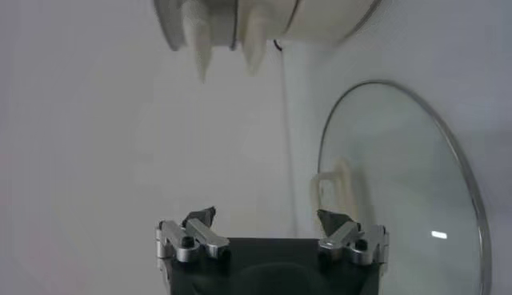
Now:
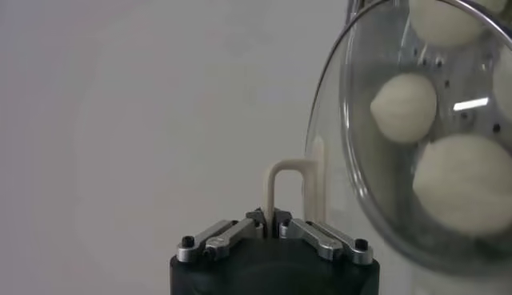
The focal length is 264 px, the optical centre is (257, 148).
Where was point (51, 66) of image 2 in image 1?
out of view
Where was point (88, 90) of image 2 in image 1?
out of view
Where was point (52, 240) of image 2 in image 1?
out of view
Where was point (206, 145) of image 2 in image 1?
[94, 65]
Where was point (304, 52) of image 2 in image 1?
out of view
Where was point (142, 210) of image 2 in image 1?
[35, 128]
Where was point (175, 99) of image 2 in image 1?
[59, 24]
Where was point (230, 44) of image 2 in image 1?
out of view
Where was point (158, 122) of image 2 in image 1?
[44, 46]
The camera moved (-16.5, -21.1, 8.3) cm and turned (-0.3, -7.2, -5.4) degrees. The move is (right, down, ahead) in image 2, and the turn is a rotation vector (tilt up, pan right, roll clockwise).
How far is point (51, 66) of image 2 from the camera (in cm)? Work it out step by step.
Match in image 1: out of view, so can't triangulate
Estimated depth: about 52.7 cm
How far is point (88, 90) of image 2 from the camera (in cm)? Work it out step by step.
Match in image 1: out of view, so can't triangulate
Estimated depth: about 53.1 cm
